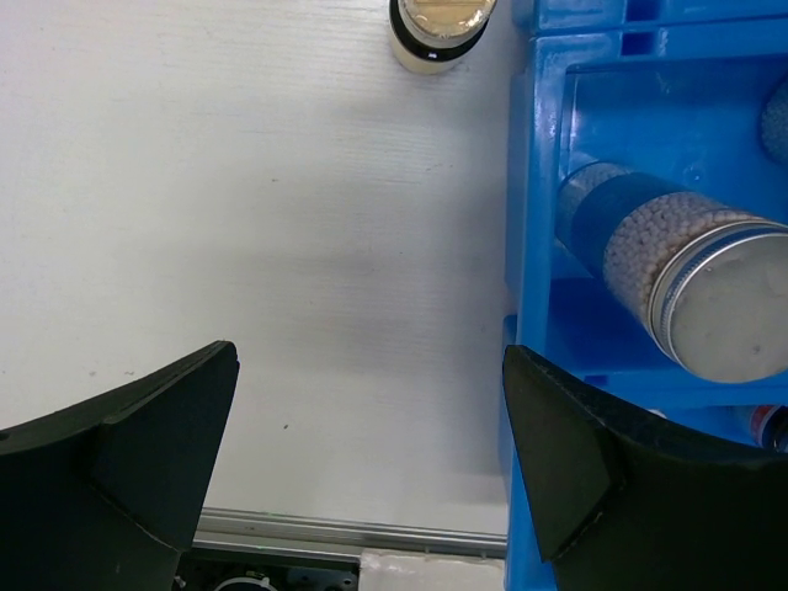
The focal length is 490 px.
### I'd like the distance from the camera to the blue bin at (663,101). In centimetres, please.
27.3

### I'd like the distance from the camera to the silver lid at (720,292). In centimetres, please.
16.0

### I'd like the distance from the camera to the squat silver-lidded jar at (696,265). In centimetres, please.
15.9

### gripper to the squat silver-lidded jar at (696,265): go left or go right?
right

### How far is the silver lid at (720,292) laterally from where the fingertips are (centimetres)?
right by 11.7

